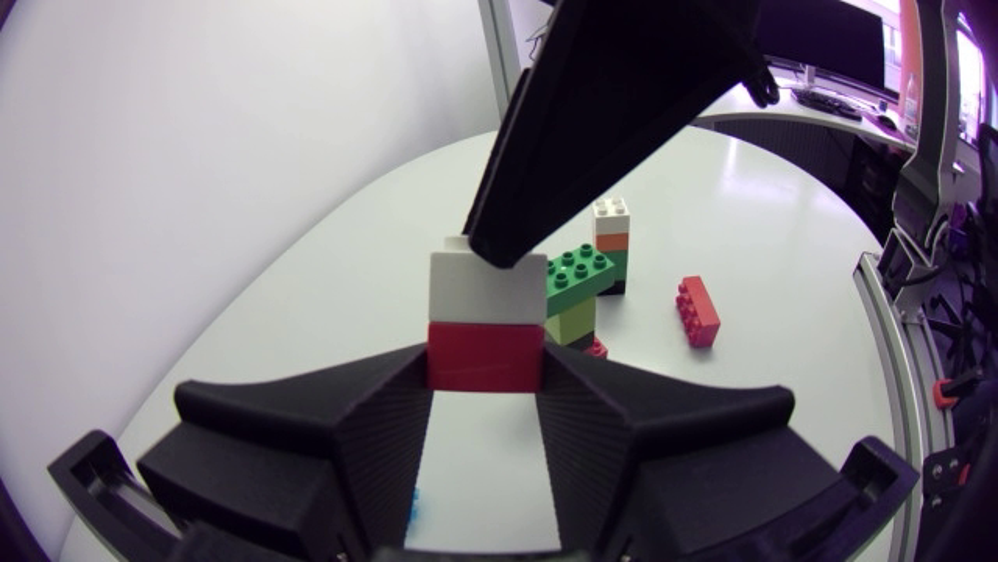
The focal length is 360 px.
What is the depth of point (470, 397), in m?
0.28
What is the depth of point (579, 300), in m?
0.23
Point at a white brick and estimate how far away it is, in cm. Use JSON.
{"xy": [484, 294], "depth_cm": 9.5}
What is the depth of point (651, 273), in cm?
35.5
